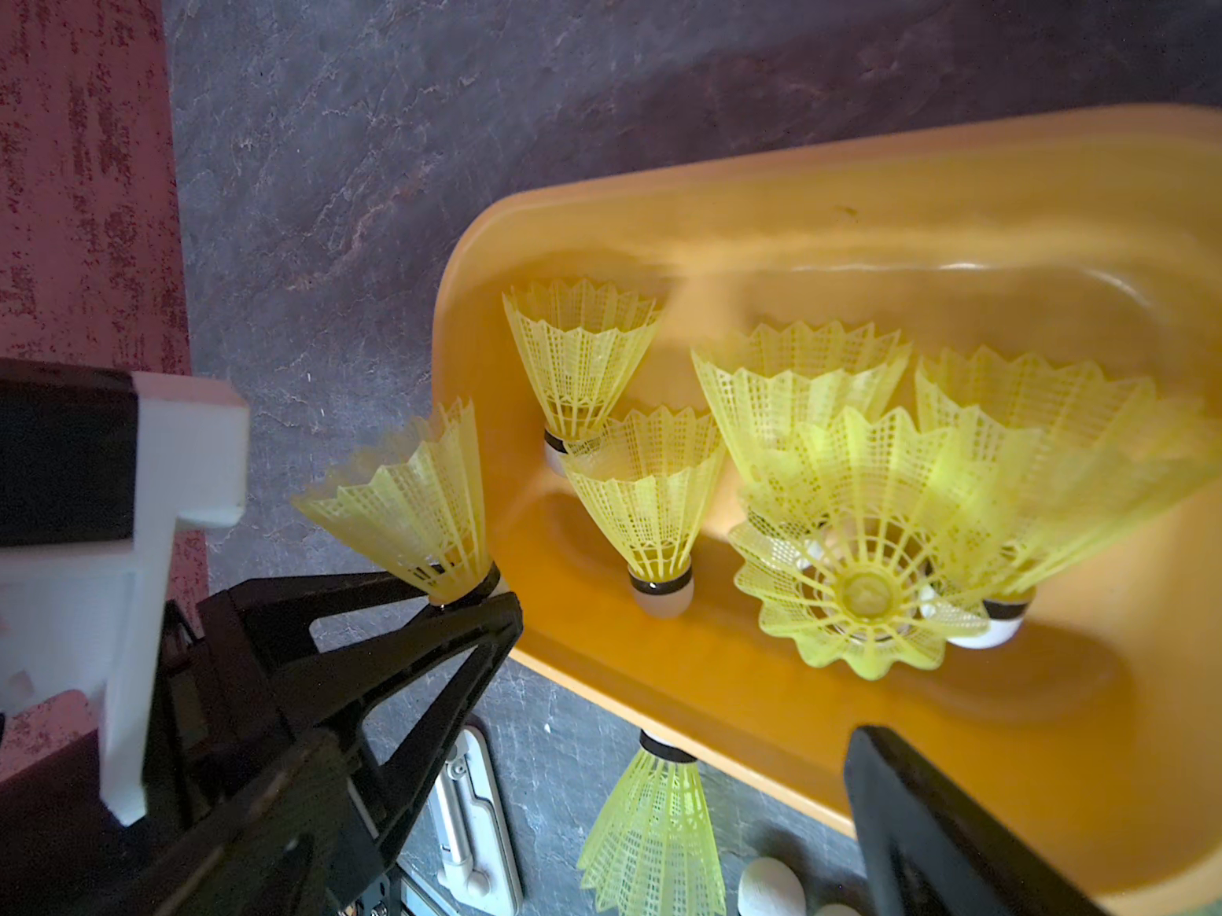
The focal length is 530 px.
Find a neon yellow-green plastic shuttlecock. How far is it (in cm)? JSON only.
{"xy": [783, 378], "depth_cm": 14.4}
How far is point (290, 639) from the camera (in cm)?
17.8
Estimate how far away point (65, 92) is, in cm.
48.7
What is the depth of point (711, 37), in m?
0.203
